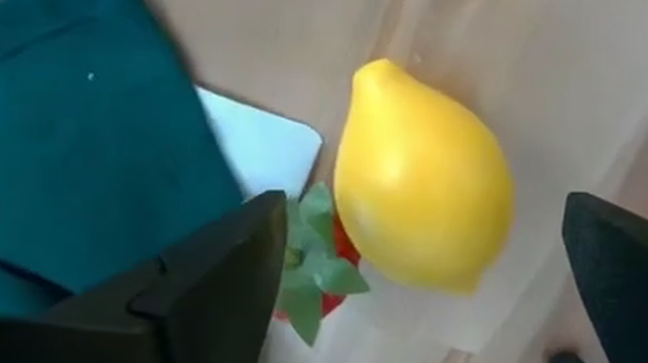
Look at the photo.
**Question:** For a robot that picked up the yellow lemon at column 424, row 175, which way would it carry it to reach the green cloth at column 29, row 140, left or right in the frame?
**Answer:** left

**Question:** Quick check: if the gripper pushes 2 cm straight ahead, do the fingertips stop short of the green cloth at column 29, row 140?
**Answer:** yes

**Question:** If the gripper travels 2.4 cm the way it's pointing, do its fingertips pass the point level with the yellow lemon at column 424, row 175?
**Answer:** yes

